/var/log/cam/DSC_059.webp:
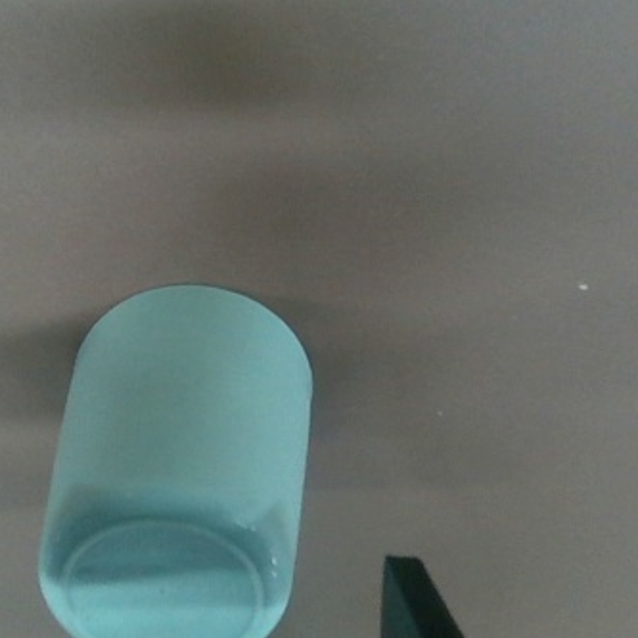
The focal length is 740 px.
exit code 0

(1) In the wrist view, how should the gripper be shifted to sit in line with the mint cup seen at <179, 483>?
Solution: Adjust 2 mm to the right and 23 mm up.
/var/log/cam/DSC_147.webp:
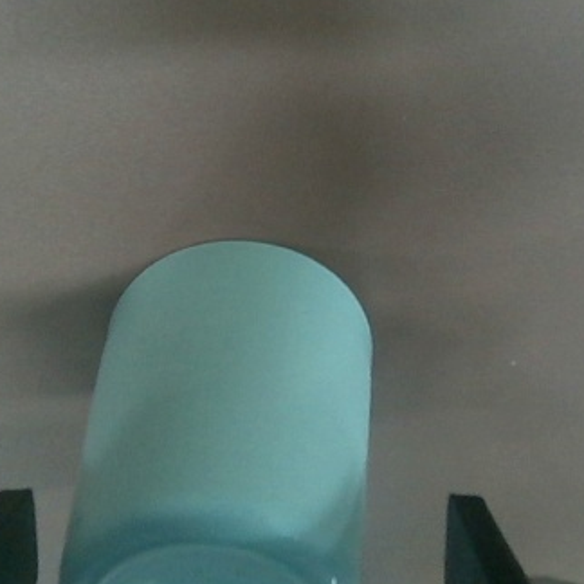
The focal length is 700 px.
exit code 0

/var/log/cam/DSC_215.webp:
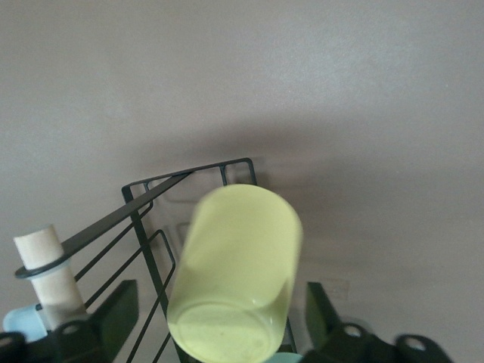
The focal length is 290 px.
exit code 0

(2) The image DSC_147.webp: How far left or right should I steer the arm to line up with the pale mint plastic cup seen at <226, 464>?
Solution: Roughly 2 mm to the left for the pale mint plastic cup seen at <226, 464>.
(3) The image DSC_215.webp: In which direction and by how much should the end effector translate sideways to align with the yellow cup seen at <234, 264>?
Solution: 6 mm to the right.
